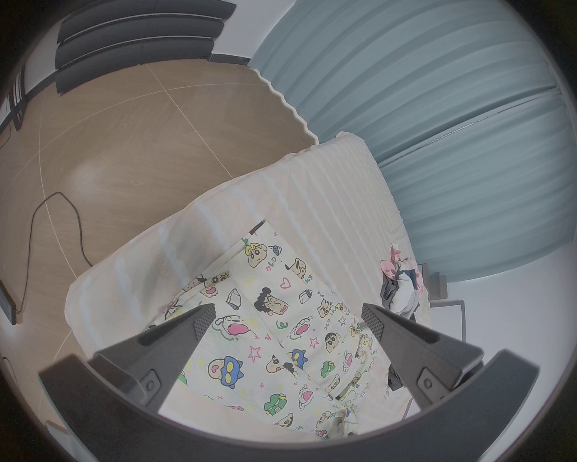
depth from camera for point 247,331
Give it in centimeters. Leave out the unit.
20.4
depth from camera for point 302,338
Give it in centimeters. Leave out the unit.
25.9
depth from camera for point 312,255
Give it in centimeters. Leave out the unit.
34.2
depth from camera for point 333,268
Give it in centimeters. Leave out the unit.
37.7
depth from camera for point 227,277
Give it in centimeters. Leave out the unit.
21.4
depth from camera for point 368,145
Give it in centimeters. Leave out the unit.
116.0
